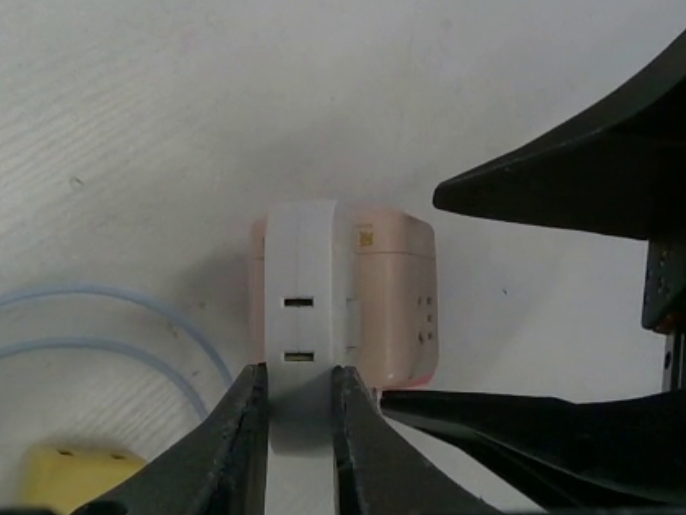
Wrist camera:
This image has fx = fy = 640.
**Question:** Seen from the camera, which is farther off, the surface at column 255, row 491 or the white plug seen at column 298, row 262?
**Answer:** The white plug seen at column 298, row 262.

**Question:** Okay, the surface at column 141, row 483 versus the surface at column 500, row 205: which one's closer to the camera?
**Answer:** The surface at column 141, row 483.

**Question:** distance camera the surface at column 494, row 291
**Answer:** 34.6 centimetres.

**Question:** How far into the scene is the surface at column 547, row 486, counting from the camera?
**Answer:** 18.6 centimetres.

**Question:** Range to the surface at column 536, row 187?
**Answer:** 22.6 centimetres.

**Question:** Tell me the distance between the surface at column 500, row 205 and the surface at column 255, row 491.
**Answer:** 17.0 centimetres.

**Question:** Give the depth of the surface at column 92, row 407 relative to the camera.
**Answer:** 23.2 centimetres.

